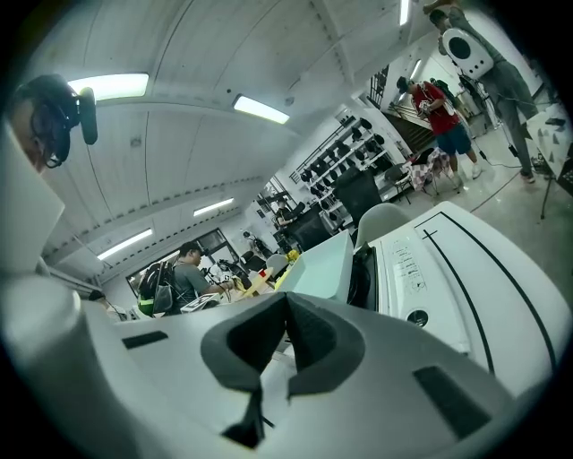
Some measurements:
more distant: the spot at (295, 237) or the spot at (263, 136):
The spot at (263, 136)
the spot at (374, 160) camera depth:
2.15 m
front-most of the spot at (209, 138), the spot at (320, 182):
The spot at (209, 138)
